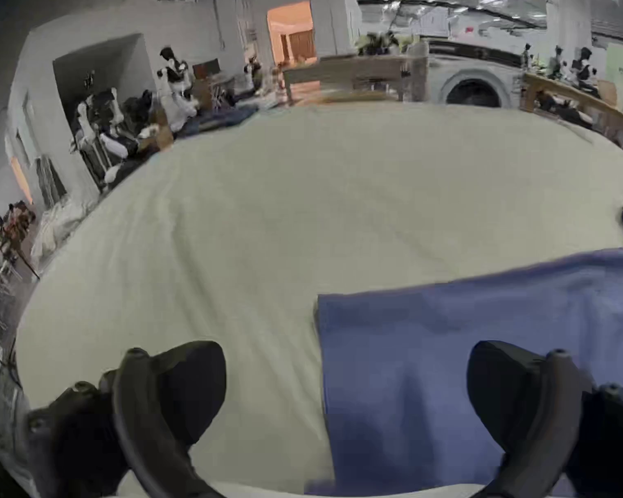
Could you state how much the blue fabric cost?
The price of the blue fabric cannot be determined from the photo.
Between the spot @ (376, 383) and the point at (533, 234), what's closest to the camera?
the spot @ (376, 383)
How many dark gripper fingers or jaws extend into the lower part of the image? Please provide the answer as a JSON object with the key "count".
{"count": 2}
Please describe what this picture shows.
The picture shows a wide-angle view of a pale, cloth-like surface with a piece of blue fabric lying on it, dark gripper parts in the foreground, and a cluttered indoor space with robotic equipment in the background.
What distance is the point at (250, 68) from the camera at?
roughly 265.0 cm
